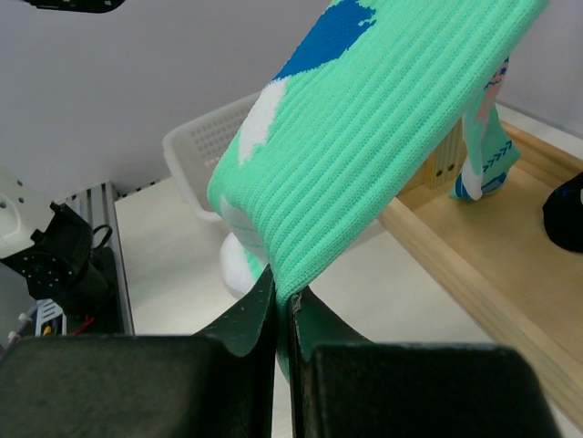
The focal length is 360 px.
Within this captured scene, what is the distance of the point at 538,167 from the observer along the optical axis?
494 millimetres

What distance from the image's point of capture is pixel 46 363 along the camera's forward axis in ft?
0.107

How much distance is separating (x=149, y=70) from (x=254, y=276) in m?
0.591

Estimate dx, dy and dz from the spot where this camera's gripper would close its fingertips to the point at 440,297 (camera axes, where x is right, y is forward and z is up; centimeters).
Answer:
(17.4, 25.6, -6.5)

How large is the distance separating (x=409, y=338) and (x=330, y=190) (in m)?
0.326

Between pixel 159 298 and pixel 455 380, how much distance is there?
1.640 ft

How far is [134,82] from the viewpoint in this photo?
0.633m

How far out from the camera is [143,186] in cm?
71.5

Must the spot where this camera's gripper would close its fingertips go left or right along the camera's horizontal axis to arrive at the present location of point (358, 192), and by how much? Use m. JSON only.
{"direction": "right", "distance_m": 0.023}

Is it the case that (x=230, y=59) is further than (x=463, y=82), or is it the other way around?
(x=230, y=59)

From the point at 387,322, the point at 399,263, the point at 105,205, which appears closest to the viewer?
the point at 387,322

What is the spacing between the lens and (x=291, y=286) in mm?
108

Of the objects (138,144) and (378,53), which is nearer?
(378,53)

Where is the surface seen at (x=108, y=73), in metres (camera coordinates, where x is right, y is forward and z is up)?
(-0.314, 0.608, 0.255)

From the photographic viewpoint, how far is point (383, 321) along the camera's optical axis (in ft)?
1.307

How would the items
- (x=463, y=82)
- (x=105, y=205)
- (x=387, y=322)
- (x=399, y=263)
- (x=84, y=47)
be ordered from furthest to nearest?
1. (x=105, y=205)
2. (x=84, y=47)
3. (x=399, y=263)
4. (x=387, y=322)
5. (x=463, y=82)

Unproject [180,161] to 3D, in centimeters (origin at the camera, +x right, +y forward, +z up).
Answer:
(-16.9, 54.3, 9.1)

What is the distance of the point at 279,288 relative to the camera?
11.0 cm

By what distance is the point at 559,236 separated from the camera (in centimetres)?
40.9

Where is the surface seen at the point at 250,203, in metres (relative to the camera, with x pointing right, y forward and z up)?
(-0.014, 0.124, 0.007)

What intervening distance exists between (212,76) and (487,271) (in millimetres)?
577

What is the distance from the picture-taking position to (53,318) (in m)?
0.493

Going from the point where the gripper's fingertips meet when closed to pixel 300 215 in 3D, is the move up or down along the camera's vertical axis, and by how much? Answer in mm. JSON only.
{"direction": "up", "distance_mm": 22}

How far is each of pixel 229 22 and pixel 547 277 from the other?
2.073 feet

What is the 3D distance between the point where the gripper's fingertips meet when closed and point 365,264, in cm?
32.7

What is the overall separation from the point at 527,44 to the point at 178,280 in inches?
26.38
